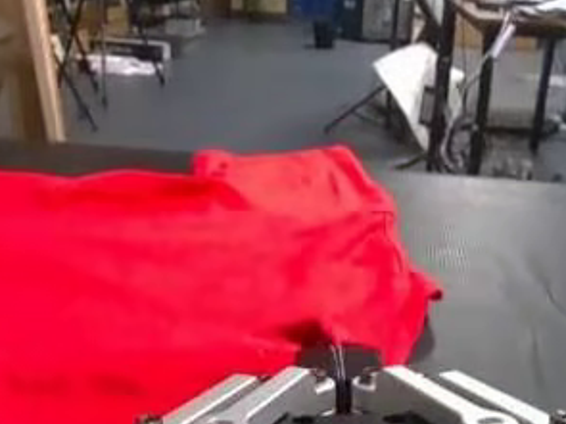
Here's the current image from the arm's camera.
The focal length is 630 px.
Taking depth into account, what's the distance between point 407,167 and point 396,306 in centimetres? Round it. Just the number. 261
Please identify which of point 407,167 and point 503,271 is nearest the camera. point 503,271
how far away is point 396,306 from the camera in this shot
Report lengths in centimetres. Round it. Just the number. 35
